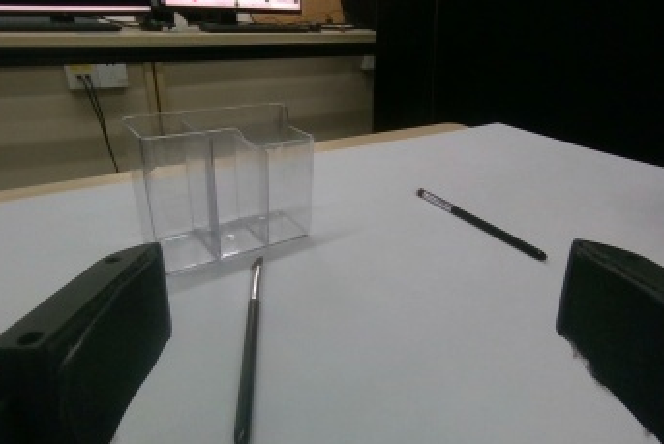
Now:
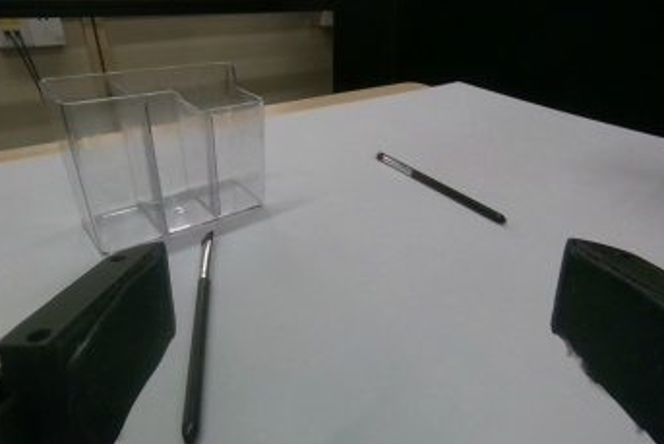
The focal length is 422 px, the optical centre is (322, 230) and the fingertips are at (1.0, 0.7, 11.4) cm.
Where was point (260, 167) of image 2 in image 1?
[307, 200]
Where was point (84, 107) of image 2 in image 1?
[158, 141]
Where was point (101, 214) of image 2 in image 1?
[162, 238]
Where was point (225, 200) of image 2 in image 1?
[273, 229]
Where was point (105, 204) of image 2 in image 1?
[166, 229]
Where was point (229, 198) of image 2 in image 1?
[276, 228]
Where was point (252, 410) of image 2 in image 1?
[298, 422]
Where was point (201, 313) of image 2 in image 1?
[251, 331]
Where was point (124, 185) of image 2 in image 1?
[184, 212]
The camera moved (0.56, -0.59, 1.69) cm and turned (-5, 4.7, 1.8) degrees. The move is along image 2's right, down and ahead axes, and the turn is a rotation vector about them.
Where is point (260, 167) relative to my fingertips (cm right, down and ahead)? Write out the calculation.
In image 1: (307, 200)
Lens distortion: small
Corrected for the turn = (307, 200) rotated by (5, -4.7, -1.8) degrees = (270, 163)
Parallax in x = 270 − 260 = 10 px
Pixels from centre = 270 − 322 = -52 px
Depth = (focal length × move right − pixels from centre × move ahead) / parallax = (422 × 0.56 − (-52) × 1.69) / 10 = (236.32 − (-87.88)) / 10 = 324.2 / 10 = 32.4 cm
Right of the camera = (x − centre x) × depth / focal length = (260 − 322) × 32.4 / 422 = -4.8 cm
Down from the camera = (y − centre y) × depth / focal length = (167 − 230) × 32.4 / 422 = -4.8 cm
From the fingertips = (right, down, depth) − fingertips = (-4.8, -4.8, 32.4) − (1.0, 0.7, 11.4) = (-5.8, -5.5, 21.0) cm
Would the fingertips close on that exact spot? no
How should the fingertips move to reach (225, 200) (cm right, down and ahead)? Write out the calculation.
In image 1: (273, 229)
Lens distortion: small
Corrected for the turn = (273, 229) rotated by (5, -4.7, -1.8) degrees = (237, 194)
Parallax in x = 237 − 225 = 12 px
Pixels from centre = 237 − 322 = -85 px
Depth = (focal length × move right − pixels from centre × move ahead) / parallax = (422 × 0.56 − (-85) × 1.69) / 12 = (236.32 − (-143.65)) / 12 = 379.97 / 12 = 31.7 cm
Right of the camera = (x − centre x) × depth / focal length = (225 − 322) × 31.7 / 422 = -7.3 cm
Down from the camera = (y − centre y) × depth / focal length = (200 − 230) × 31.7 / 422 = -2.3 cm
From the fingertips = (right, down, depth) − fingertips = (-7.3, -2.3, 31.7) − (1.0, 0.7, 11.4) = (-8.3, -3.0, 20.3) cm
Would the fingertips close on that exact spot? no
